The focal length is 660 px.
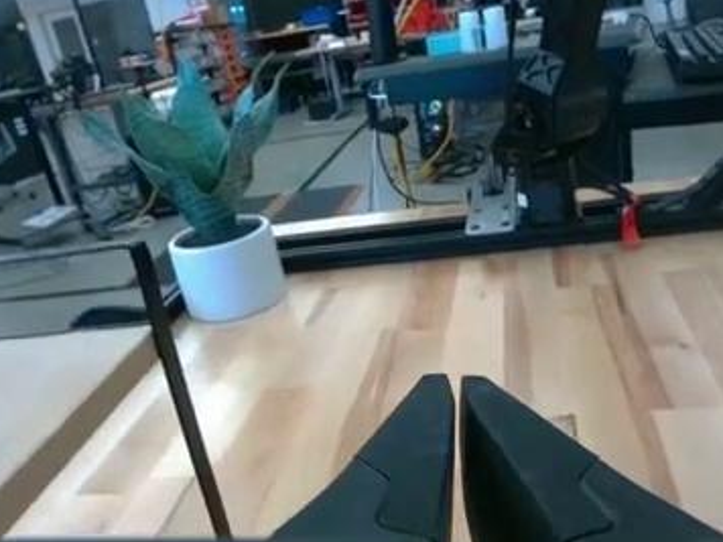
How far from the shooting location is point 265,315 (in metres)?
0.615

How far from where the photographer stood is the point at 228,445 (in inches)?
16.90

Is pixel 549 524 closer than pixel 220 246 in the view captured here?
Yes

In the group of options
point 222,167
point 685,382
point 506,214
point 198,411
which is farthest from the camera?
point 506,214

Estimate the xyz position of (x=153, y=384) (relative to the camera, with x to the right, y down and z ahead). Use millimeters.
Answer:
(-165, 91, 529)

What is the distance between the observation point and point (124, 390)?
23.2 cm

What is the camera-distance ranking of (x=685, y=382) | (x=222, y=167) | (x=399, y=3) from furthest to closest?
(x=399, y=3), (x=222, y=167), (x=685, y=382)

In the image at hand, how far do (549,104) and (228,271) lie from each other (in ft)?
1.060

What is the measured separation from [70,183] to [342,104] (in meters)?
2.303

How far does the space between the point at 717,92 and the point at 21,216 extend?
15.031 feet

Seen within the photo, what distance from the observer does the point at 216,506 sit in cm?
28.2

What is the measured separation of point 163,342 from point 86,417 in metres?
0.046

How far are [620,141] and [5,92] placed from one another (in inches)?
154.24

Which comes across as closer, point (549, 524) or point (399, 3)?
point (549, 524)

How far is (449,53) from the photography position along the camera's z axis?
3.500 feet

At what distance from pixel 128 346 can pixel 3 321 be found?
3.284m

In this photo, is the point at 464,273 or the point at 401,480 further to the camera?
the point at 464,273

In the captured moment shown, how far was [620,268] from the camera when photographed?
563mm

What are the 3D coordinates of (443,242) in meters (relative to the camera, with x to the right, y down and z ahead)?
(0.083, -0.028, 0.657)

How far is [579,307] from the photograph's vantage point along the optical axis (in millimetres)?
510

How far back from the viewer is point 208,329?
1.999ft

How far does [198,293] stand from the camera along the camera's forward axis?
62.0 centimetres

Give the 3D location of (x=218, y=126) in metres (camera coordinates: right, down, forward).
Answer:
(-0.133, -0.134, 0.625)
